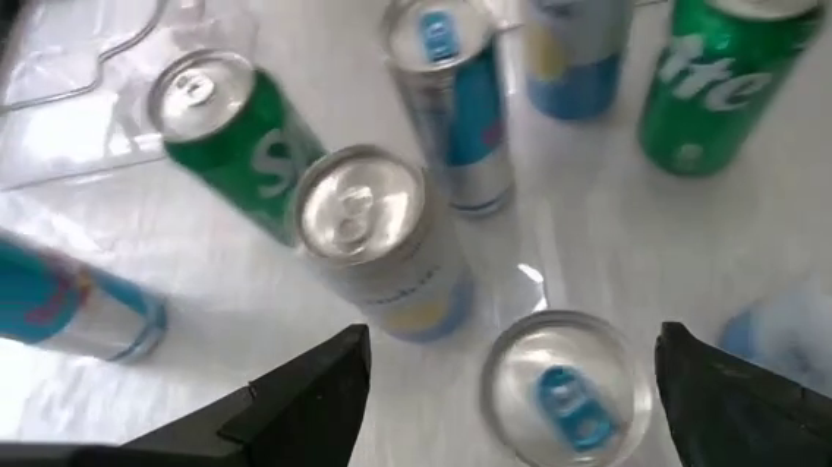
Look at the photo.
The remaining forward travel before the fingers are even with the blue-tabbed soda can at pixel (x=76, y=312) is 5.4 in.
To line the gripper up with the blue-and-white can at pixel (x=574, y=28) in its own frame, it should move 1.8 in to the right and 3.6 in up.
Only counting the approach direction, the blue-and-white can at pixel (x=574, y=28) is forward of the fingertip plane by 7.4 in.
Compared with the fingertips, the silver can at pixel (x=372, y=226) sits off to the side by 1.9 in to the left.
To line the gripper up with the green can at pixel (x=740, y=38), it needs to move 4.2 in to the right.
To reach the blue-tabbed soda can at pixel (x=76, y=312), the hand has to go left.
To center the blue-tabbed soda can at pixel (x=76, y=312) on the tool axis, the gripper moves 9.0 in to the left and 2.2 in down.
